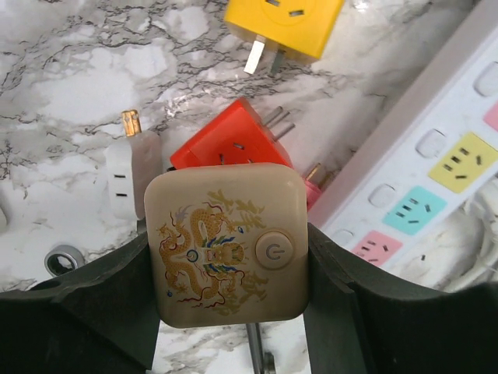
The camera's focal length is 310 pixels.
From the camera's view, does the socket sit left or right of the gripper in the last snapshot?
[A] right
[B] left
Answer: A
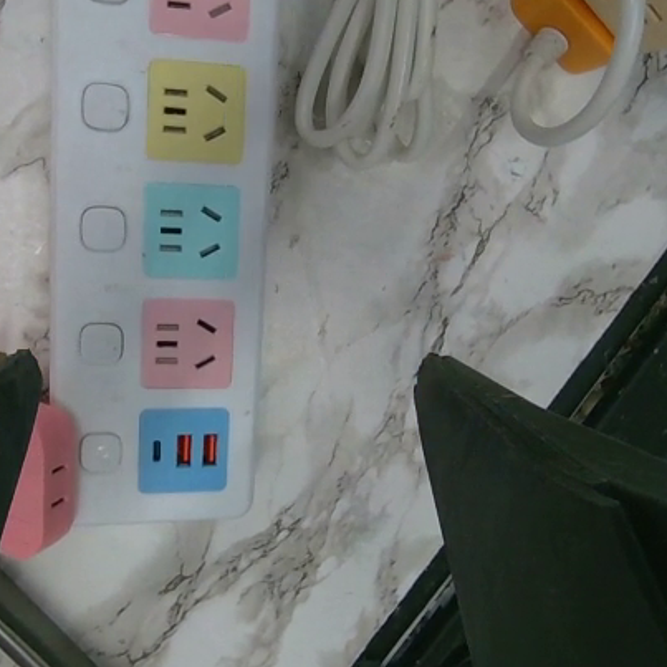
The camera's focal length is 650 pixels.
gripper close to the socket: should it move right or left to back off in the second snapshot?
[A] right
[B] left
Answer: A
